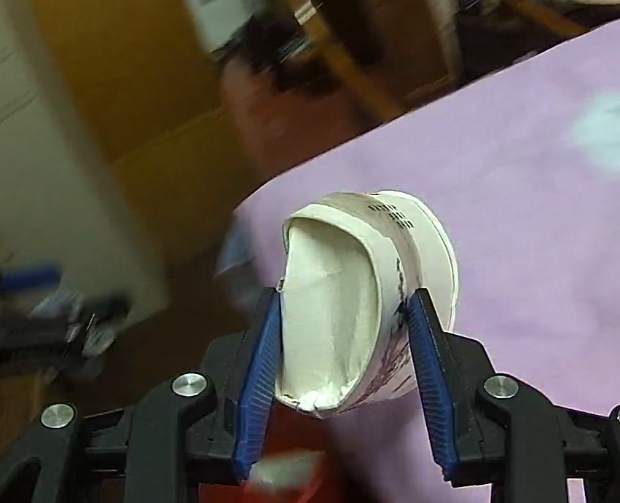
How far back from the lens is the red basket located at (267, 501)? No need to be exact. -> 523 mm
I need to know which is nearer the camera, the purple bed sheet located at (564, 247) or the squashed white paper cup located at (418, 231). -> the squashed white paper cup
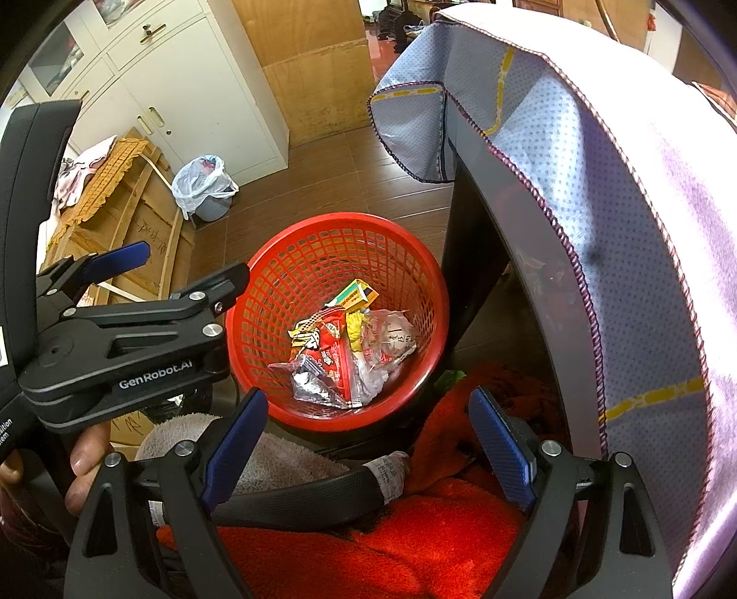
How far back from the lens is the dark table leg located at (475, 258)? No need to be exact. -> 328 mm
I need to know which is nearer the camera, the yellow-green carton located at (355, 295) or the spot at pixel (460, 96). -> the spot at pixel (460, 96)
